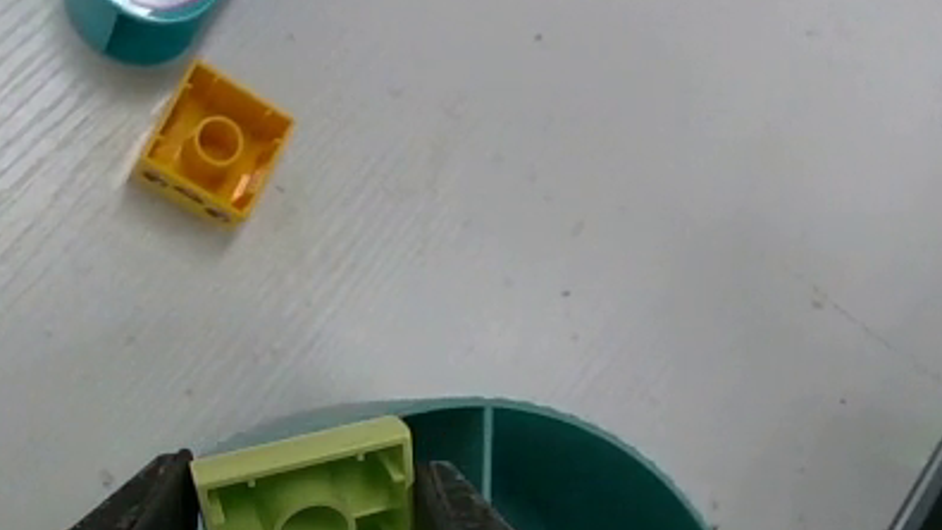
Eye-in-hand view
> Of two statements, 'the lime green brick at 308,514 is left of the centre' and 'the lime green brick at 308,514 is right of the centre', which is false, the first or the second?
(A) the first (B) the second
B
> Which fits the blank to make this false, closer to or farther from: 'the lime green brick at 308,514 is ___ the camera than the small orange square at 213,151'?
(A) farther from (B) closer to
A
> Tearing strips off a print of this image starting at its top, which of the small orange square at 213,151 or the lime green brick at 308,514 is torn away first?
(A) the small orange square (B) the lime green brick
A
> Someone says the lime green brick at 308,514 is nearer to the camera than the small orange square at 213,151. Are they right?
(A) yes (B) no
A
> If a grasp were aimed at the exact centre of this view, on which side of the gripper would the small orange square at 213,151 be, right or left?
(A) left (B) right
A
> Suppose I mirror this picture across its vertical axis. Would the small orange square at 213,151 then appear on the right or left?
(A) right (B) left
A
